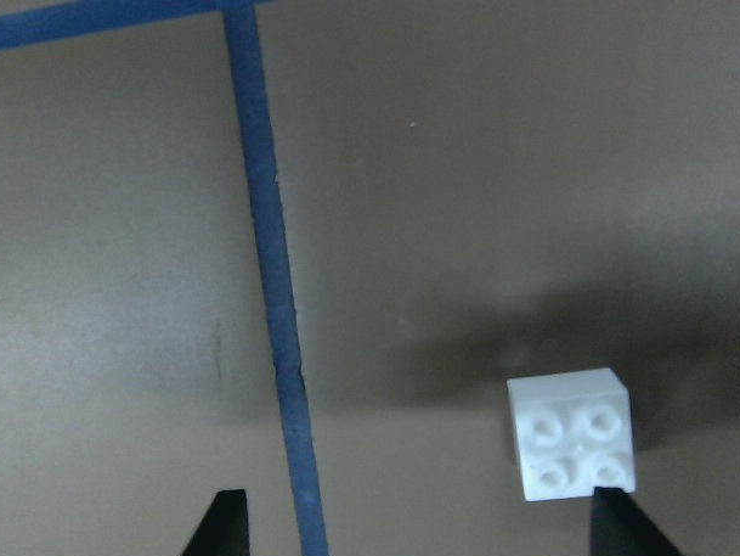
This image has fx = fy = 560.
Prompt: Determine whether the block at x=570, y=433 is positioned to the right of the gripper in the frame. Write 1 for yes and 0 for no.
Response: 1

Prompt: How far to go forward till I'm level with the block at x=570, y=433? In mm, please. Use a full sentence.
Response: The forward offset of the block at x=570, y=433 from the gripper's fingertips along the gripper's axis is 6 millimetres.

